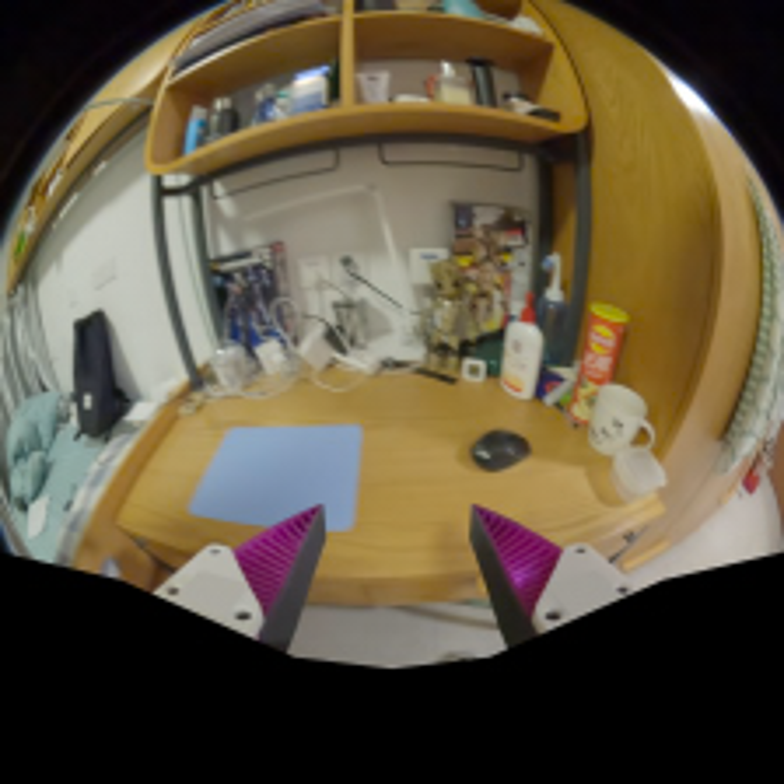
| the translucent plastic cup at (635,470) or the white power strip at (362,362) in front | The translucent plastic cup. |
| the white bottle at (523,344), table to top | 147 mm. |
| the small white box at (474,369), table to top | 37 mm. |
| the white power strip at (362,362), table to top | 43 mm. |
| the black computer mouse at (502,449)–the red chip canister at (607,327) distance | 256 mm. |
